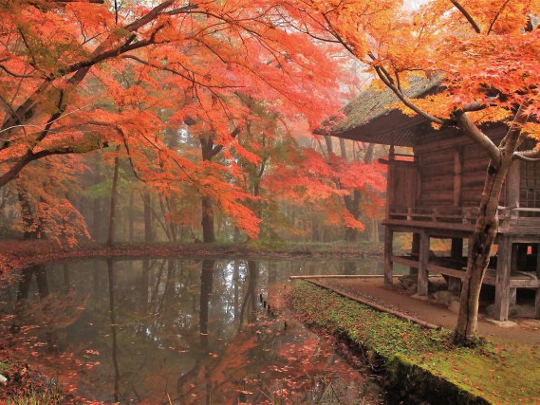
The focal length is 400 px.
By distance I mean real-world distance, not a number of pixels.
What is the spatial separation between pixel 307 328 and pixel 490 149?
6.11 meters

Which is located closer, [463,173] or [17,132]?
[17,132]

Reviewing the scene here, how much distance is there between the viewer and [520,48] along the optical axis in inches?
227

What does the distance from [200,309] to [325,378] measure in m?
6.13

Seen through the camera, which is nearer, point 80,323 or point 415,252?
point 80,323

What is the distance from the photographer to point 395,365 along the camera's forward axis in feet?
22.9

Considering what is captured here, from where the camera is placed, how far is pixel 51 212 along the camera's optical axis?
17727 mm

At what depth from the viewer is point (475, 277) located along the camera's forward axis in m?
6.94

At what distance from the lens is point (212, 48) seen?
24.9 feet

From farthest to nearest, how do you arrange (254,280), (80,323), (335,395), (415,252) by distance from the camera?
1. (254,280)
2. (415,252)
3. (80,323)
4. (335,395)

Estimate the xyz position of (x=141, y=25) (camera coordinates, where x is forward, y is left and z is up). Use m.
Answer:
(7.14, 2.30, 3.18)

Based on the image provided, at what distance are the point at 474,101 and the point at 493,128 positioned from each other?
14.3ft

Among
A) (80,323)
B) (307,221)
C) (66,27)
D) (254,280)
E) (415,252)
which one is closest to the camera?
(66,27)

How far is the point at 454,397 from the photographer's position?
5.65 m

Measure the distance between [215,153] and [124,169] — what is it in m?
5.90

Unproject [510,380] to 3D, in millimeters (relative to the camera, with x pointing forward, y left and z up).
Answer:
(5976, -3535, -2628)

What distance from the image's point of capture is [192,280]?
16936 mm

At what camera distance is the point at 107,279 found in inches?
635

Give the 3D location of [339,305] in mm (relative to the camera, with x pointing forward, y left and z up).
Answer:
(10829, -1863, -2786)

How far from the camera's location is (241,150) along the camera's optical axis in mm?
10370

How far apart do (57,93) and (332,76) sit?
20.7 ft

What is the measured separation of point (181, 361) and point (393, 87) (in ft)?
21.3
